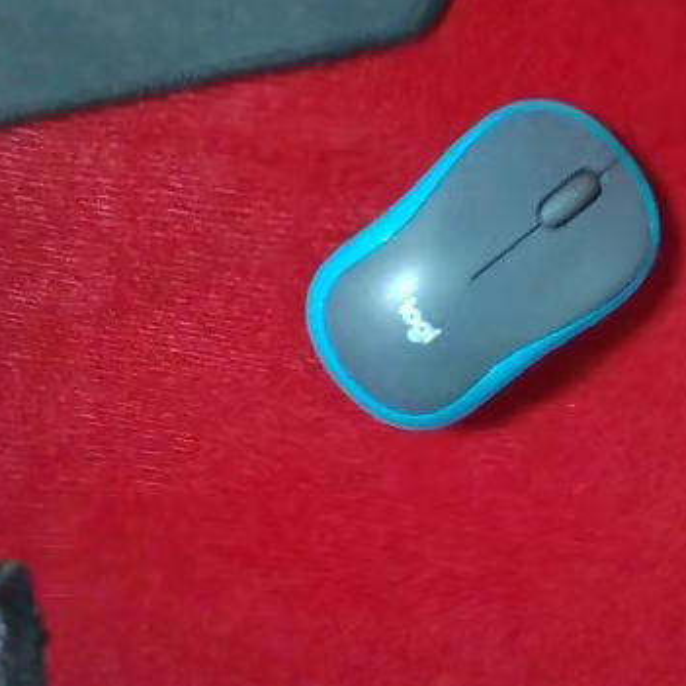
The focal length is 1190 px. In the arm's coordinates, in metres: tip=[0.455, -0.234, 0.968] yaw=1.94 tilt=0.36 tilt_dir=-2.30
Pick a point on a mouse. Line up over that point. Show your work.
Mouse: at (485, 264)
Where the gripper would land: (567, 392)
Gap right in the image ≈ -0.019 m
Gap up in the image ≈ 0.036 m
Image right, in the arm's axes = (cos(yaw), sin(yaw)) = (cos(1.94), sin(1.94)) = (-0.361, 0.933)
Image up, in the arm's axes = (-sin(yaw), cos(yaw)) = (-0.933, -0.361)
Move = gap right · image right + gap up · image up = -0.019 · (-0.361, 0.933) + 0.036 · (-0.933, -0.361) = (-0.027, -0.031) m
Goal = tip + move = (0.455, -0.234) + (-0.027, -0.031) = (0.428, -0.265) m
Distance to move = √((-0.027)² + (-0.031)²) = 0.041 m
Already lined up (within 0.02 m)? 0.041 ≥ 0.02, so no
